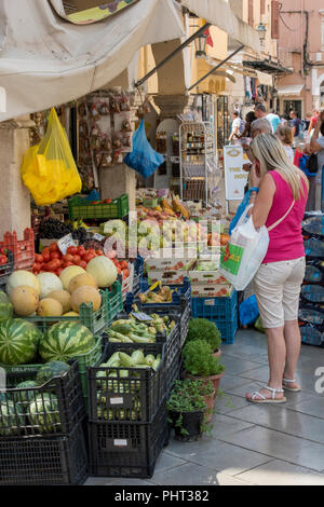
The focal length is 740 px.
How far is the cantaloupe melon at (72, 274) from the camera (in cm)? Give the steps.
Edge pixels: (63, 288), (83, 268)
Actual span ≈ 22.5 cm
Span in pixels = √((83 - 63)² + (288 - 268)²) = 28 px
Distance from the camera = focal length · actual span / span in pixels = 740 · 22.5 / 28 = 594.6 cm
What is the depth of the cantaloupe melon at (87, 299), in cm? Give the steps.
Edge pixels: (70, 298), (101, 298)
Actual span ≈ 21.8 cm
Span in pixels = 101 - 70 = 31 px
Distance from the camera = focal length · actual span / span in pixels = 740 · 21.8 / 31 = 520.4 cm
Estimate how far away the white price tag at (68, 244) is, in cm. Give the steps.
Edge pixels: (60, 252), (76, 240)
Actual span ≈ 18.2 cm
Span in pixels = √((76 - 60)² + (252 - 240)²) = 20 px
Distance from the camera = focal length · actual span / span in pixels = 740 · 18.2 / 20 = 673.4 cm
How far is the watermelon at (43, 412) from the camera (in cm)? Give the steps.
Edge pixels: (43, 393), (43, 432)
Actual span ≈ 22.4 cm
Span in pixels = 432 - 393 = 39 px
Distance from the camera = focal length · actual span / span in pixels = 740 · 22.4 / 39 = 425.0 cm
